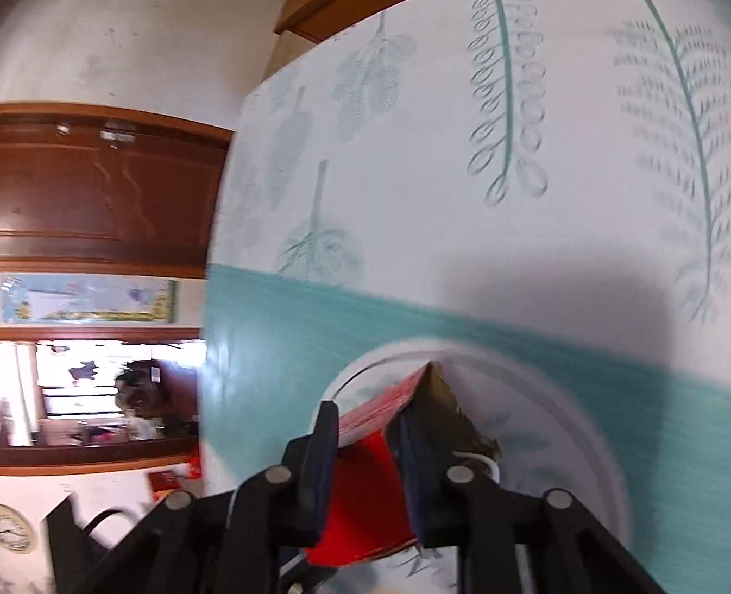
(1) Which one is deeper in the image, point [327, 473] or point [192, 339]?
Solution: point [192, 339]
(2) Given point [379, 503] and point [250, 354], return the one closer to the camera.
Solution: point [379, 503]
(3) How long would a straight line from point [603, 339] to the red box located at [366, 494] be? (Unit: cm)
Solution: 10.0
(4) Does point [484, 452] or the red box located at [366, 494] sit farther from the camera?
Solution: point [484, 452]
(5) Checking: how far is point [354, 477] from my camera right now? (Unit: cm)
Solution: 9.9
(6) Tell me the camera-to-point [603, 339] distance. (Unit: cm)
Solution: 9.7
